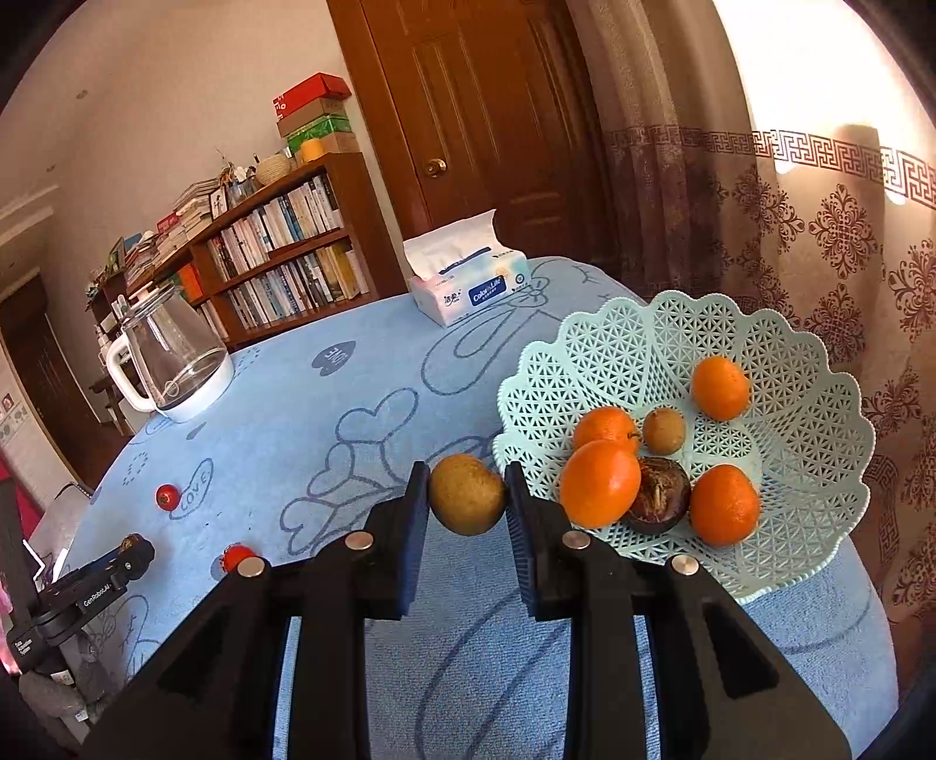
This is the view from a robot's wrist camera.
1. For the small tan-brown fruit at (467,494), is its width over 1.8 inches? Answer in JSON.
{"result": false}
